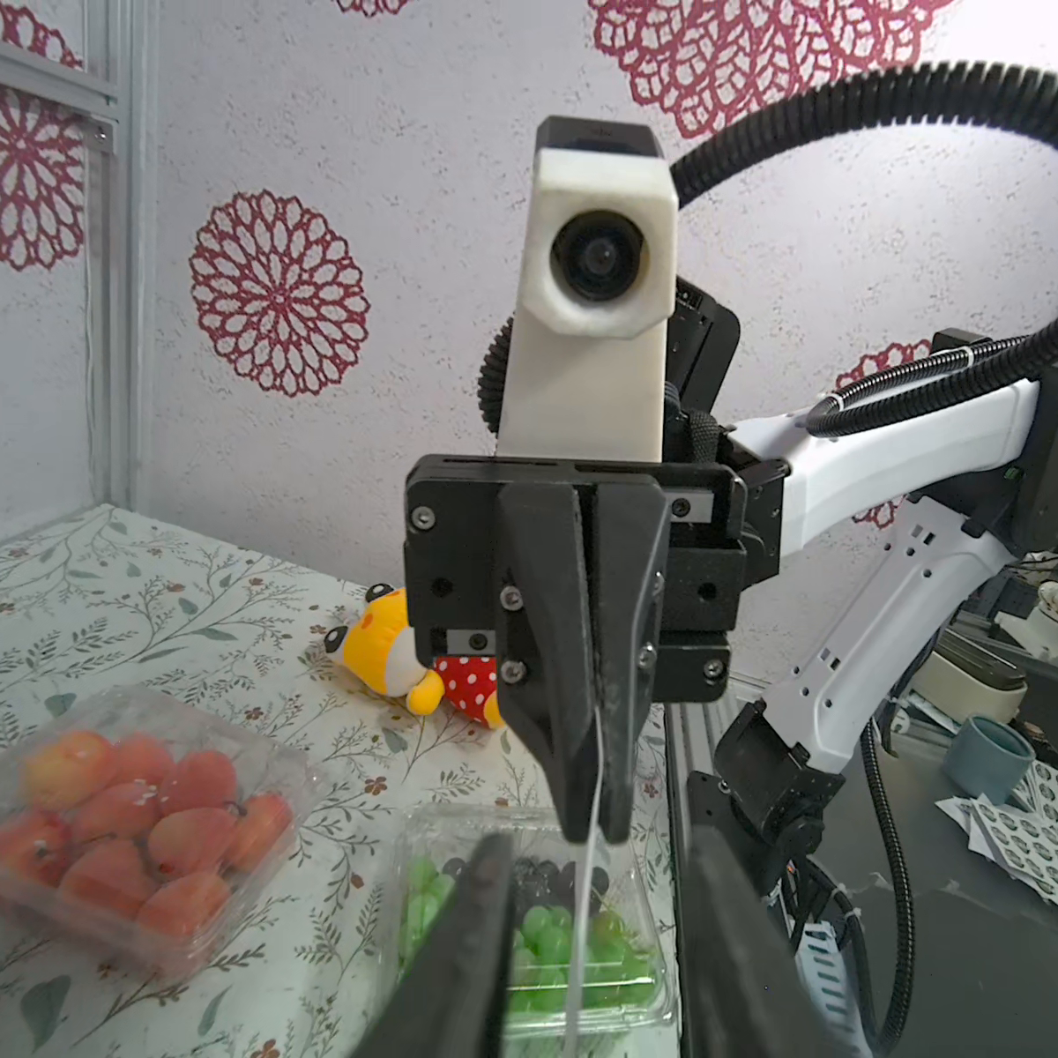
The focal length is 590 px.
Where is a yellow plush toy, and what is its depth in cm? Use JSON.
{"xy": [375, 644], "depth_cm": 53.7}
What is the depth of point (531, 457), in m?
0.175
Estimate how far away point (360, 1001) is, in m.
0.351
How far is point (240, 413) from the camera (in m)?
0.707
